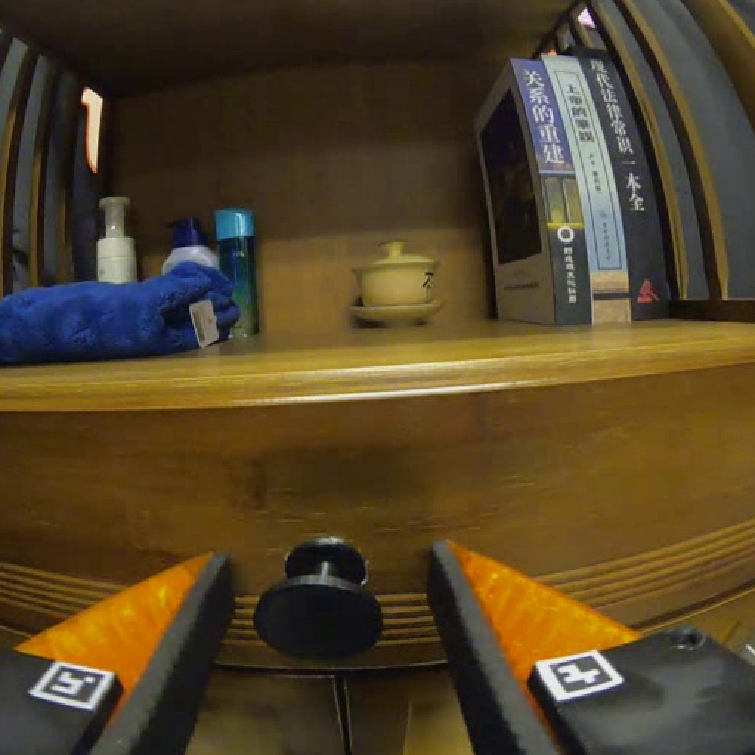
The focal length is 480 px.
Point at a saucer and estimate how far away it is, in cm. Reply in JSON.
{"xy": [383, 313], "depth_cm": 45.5}
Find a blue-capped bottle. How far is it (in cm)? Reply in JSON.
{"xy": [232, 217], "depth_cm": 48.0}
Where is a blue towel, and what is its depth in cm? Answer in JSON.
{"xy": [74, 321], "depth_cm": 29.6}
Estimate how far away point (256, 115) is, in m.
0.526
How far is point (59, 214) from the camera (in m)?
0.431
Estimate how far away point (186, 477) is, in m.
0.174
